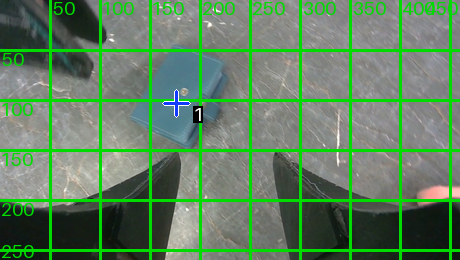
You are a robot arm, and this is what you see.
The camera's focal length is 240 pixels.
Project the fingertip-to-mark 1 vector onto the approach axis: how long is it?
10.3cm
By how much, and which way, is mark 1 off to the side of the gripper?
5.6cm left
